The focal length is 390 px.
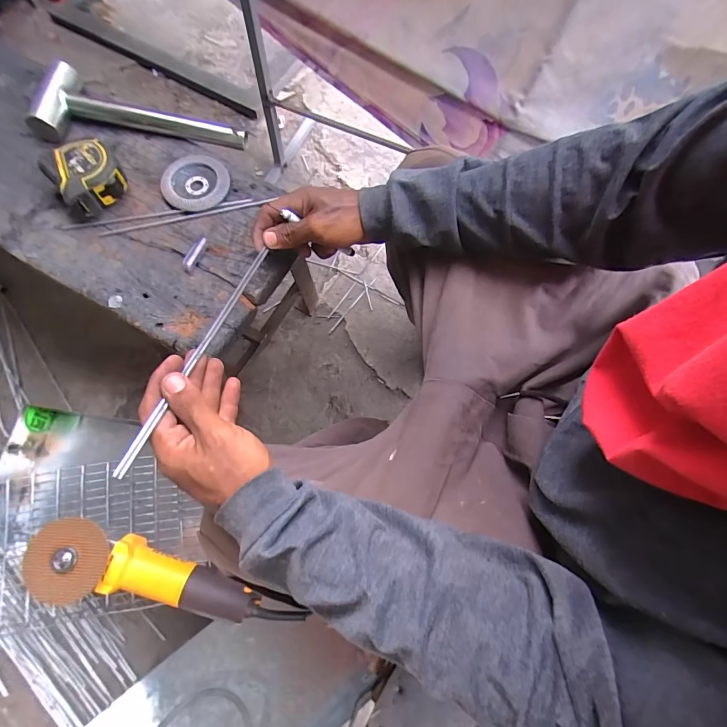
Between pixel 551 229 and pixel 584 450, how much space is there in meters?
0.196

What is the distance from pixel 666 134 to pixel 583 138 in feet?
0.185

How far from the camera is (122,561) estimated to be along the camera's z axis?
48.6 cm

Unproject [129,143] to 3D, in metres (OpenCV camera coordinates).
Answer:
(-0.304, -0.282, 0.504)

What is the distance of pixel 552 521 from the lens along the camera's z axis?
1.002 ft

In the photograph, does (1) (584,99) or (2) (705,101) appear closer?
(2) (705,101)

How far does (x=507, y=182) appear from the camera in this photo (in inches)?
13.89

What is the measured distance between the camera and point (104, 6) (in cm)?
108.5

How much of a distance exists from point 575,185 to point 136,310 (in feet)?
1.494

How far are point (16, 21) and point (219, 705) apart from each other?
5.375ft

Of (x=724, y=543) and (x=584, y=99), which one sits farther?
(x=584, y=99)

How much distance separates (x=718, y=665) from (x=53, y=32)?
5.290 feet

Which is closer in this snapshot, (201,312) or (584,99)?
(201,312)

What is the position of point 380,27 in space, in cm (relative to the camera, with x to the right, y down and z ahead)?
(3.2, -65.2, 78.5)

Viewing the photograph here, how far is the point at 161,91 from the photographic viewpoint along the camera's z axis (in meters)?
1.015

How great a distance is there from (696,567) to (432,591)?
13.8cm

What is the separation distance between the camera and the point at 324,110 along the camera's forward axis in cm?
107.0

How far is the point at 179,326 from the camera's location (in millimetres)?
433

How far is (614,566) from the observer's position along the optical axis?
0.783ft

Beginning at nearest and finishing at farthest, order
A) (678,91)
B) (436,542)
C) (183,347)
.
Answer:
(436,542)
(183,347)
(678,91)

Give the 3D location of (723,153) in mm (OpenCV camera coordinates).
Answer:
(231, -134, 263)

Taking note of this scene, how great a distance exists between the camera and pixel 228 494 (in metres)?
0.265

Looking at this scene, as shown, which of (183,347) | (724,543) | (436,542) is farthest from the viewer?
(183,347)
